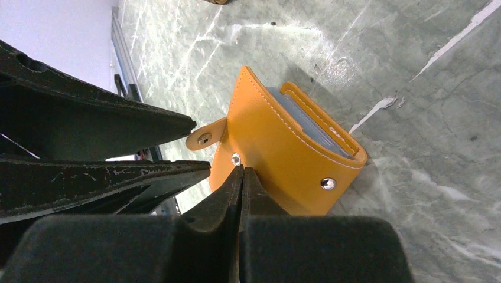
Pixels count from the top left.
For this frame, decide whether the end effector is aligned with the grey credit card to within 0.02 metres. nope
How far is the grey credit card from me, looking through this camera? Round it. 0.12 metres
